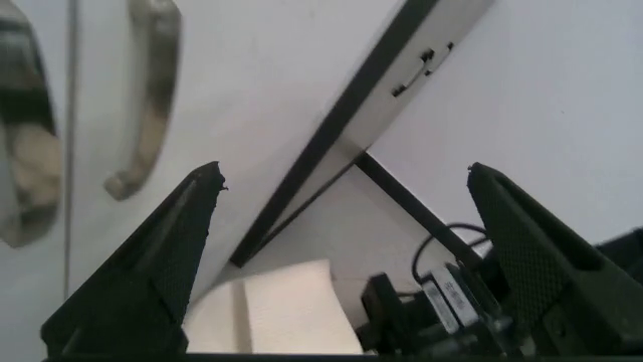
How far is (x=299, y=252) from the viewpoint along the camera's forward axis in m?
0.975
